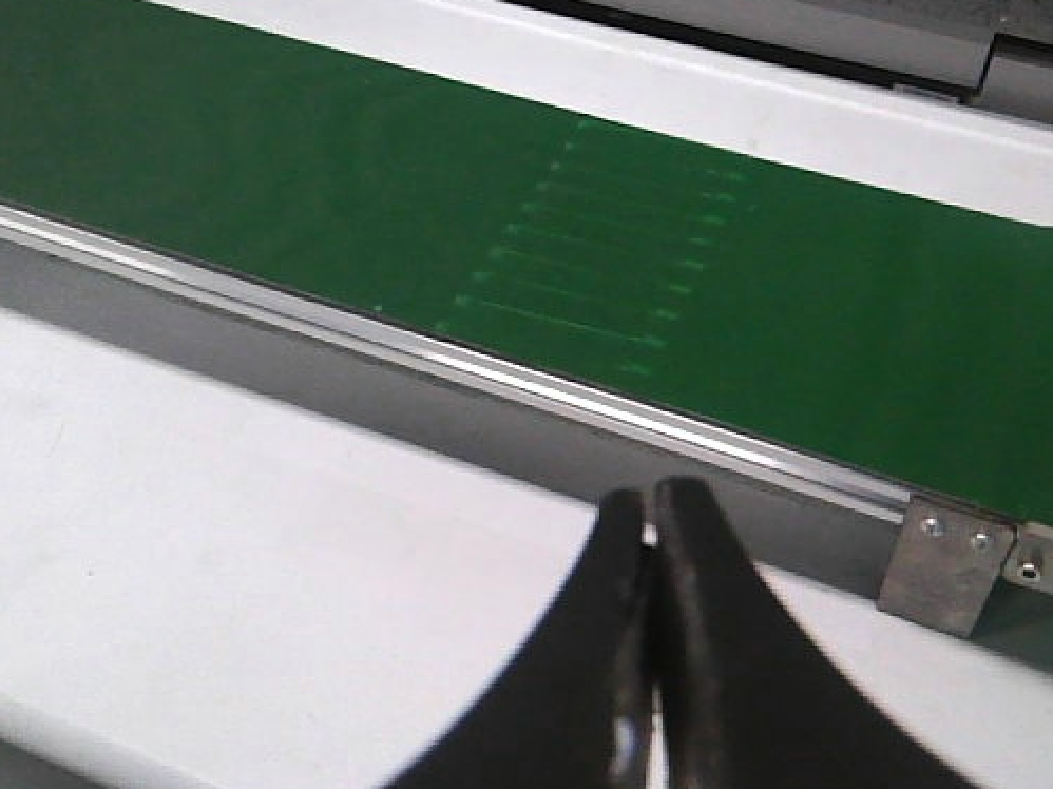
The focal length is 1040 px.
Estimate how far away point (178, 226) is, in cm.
40.1
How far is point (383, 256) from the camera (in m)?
0.397
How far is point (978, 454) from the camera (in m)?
0.343
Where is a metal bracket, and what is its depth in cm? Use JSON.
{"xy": [950, 553], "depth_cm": 34.1}
